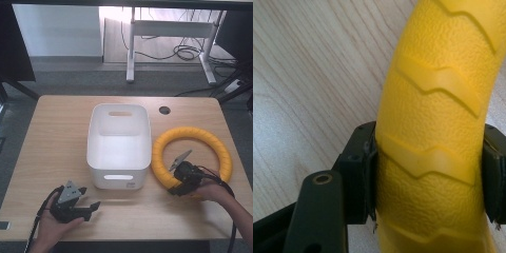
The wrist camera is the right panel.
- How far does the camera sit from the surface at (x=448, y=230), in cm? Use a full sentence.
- From the viewpoint of this photo, the surface at (x=448, y=230) is 6.0 centimetres away.
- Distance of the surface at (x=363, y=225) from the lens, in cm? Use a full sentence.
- Seen from the camera, the surface at (x=363, y=225) lies at a depth of 10.8 centimetres.
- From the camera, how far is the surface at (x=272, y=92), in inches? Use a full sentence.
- The surface at (x=272, y=92) appears at a camera distance of 4.8 inches.
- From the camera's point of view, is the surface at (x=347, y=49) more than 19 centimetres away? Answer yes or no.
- No.
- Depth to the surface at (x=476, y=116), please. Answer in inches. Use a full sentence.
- Seen from the camera, the surface at (x=476, y=116) lies at a depth of 2.5 inches.
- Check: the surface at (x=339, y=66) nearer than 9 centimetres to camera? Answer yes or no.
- No.
